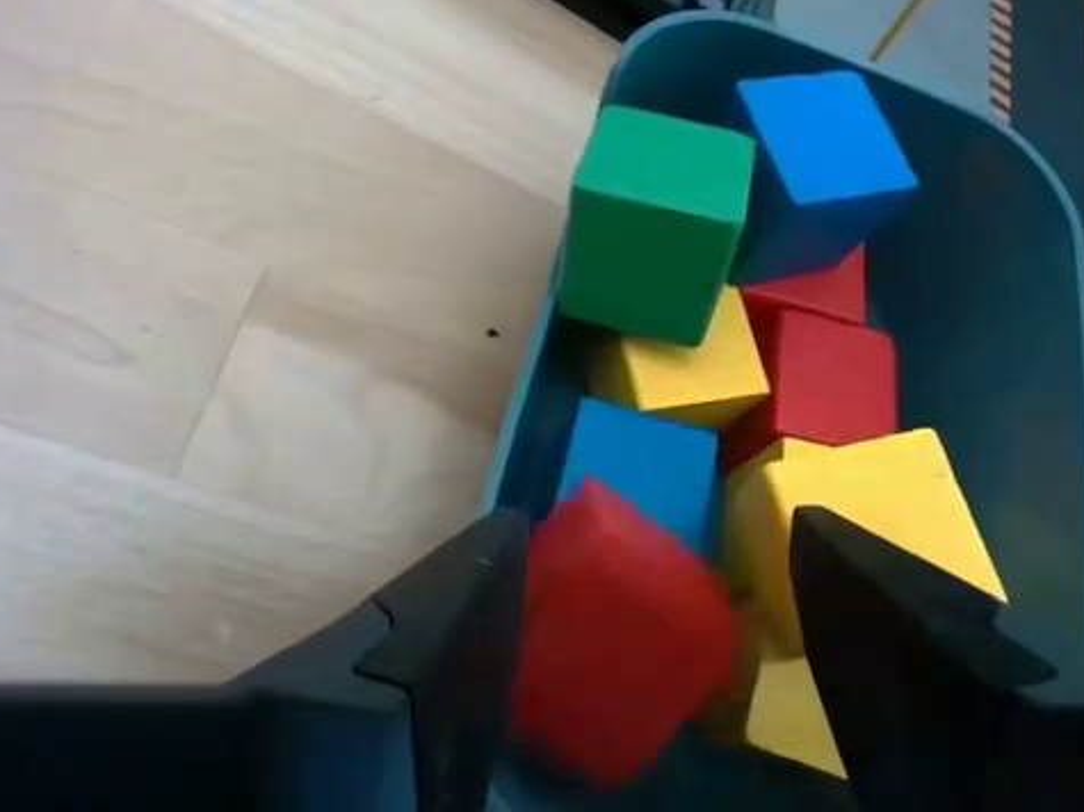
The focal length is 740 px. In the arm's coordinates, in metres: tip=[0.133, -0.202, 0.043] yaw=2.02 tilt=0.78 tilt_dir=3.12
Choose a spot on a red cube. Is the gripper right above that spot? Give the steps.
Red cube: pixel (626, 651)
Spot straight below the gripper: (605, 544)
Offset right in the image ≈ 0.006 m
Offset up in the image ≈ -0.017 m
Image right, in the arm's axes = (cos(yaw), sin(yaw)) = (cos(2.02), sin(2.02)) = (-0.434, 0.901)
Image up, in the arm's axes = (-sin(yaw), cos(yaw)) = (-0.901, -0.434)
Move = offset right × image right + offset up × image up = 0.006 × (-0.434, 0.901) + (-0.017) × (-0.901, -0.434) = (0.013, 0.013) m
New position = tip + move = (0.133, -0.202) + (0.013, 0.013) = (0.146, -0.189) m
Distance to move = √(0.013² + 0.013²) = 0.018 m
Lined up (within 0.02 m)? 0.018 < 0.02, so yes
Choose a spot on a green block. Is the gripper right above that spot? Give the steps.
Green block: pixel (662, 176)
Spot straight below the gripper: (605, 544)
Offset right in the image ≈ 0.001 m
Offset up in the image ≈ 0.060 m
Image right, in the arm's axes = (cos(yaw), sin(yaw)) = (cos(2.02), sin(2.02)) = (-0.434, 0.901)
Image up, in the arm's axes = (-sin(yaw), cos(yaw)) = (-0.901, -0.434)
Move = offset right × image right + offset up × image up = 0.001 × (-0.434, 0.901) + 0.060 × (-0.901, -0.434) = (-0.054, -0.025) m
New position = tip + move = (0.133, -0.202) + (-0.054, -0.025) = (0.079, -0.227) m
Distance to move = √((-0.054)² + (-0.025)²) = 0.060 m
Lined up (within 0.02 m)? 0.060 ≥ 0.02, so no
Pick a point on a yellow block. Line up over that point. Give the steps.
Yellow block: pixel (699, 386)
Spot straight below the gripper: (605, 544)
Offset right in the image ≈ 0.023 m
Offset up in the image ≈ 0.033 m
Image right, in the arm's axes = (cos(yaw), sin(yaw)) = (cos(2.02), sin(2.02)) = (-0.434, 0.901)
Image up, in the arm's axes = (-sin(yaw), cos(yaw)) = (-0.901, -0.434)
Move = offset right × image right + offset up × image up = 0.023 × (-0.434, 0.901) + 0.033 × (-0.901, -0.434) = (-0.040, 0.006) m
New position = tip + move = (0.133, -0.202) + (-0.040, 0.006) = (0.093, -0.196) m
Distance to move = √((-0.040)² + 0.006²) = 0.040 m
Already lined up (within 0.02 m)? 0.040 ≥ 0.02, so no
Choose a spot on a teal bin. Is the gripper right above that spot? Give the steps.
Teal bin: pixel (977, 256)
Spot straight below the gripper: (605, 544)
Offset right in the image ≈ 0.090 m
Offset up in the image ≈ 0.070 m
Image right, in the arm's axes = (cos(yaw), sin(yaw)) = (cos(2.02), sin(2.02)) = (-0.434, 0.901)
Image up, in the arm's axes = (-sin(yaw), cos(yaw)) = (-0.901, -0.434)
Move = offset right × image right + offset up × image up = 0.090 × (-0.434, 0.901) + 0.070 × (-0.901, -0.434) = (-0.102, 0.051) m
New position = tip + move = (0.133, -0.202) + (-0.102, 0.051) = (0.031, -0.151) m
Distance to move = √((-0.102)² + 0.051²) = 0.114 m
Lined up (within 0.02 m)? 0.114 ≥ 0.02, so no
